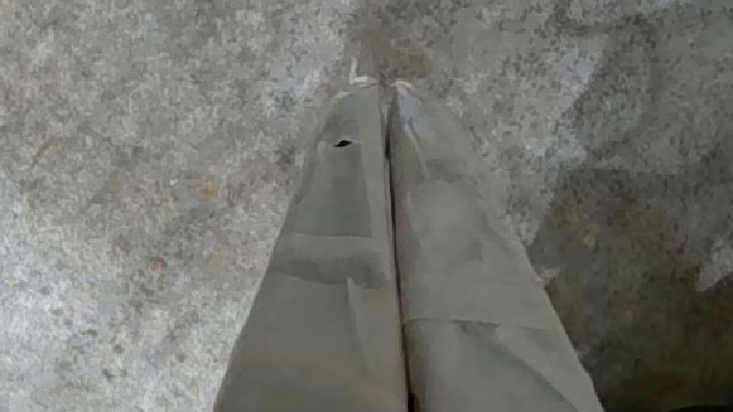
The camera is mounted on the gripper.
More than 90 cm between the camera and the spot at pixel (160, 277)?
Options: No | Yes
No
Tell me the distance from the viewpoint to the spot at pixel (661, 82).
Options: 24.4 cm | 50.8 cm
50.8 cm
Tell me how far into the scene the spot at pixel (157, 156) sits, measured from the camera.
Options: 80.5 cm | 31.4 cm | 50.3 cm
50.3 cm
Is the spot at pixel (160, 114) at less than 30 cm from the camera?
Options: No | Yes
No
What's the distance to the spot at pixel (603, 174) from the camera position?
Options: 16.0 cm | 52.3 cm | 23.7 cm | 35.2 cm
52.3 cm
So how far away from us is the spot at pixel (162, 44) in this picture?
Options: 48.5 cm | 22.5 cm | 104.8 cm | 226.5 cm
48.5 cm
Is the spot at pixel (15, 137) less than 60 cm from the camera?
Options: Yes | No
Yes
